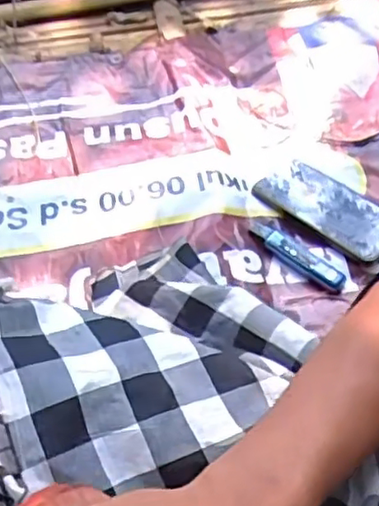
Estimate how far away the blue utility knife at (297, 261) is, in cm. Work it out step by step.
Opposite edges: (249, 226), (344, 287)
True size across the line of sight ~ 12.4 cm
Size in pixels = sqrt((344 - 249)**2 + (287 - 226)**2) = 113 px
Focal length ~ 630 px
Distance = focal length * true size / size in pixels = 630 * 12.4 / 113 = 69.1 cm
